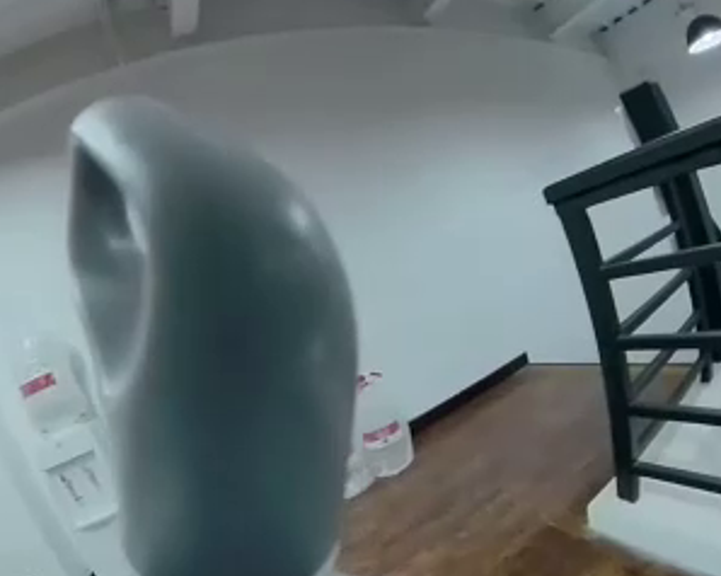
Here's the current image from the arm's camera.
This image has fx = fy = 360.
Estimate the distance between the camera and the spot at <456, 308>. Answer: The depth is 2.5 m.
Need depth of the spot at <494, 294> from the camera. Answer: Approximately 2.7 m.
Please give distance of the spot at <390, 105> from the spot at <456, 308>. Answer: approx 1.4 m
Is the spot at <390, 105> nearer to the point the photo was taken from than the spot at <545, 557>? Return a boolean. Answer: False
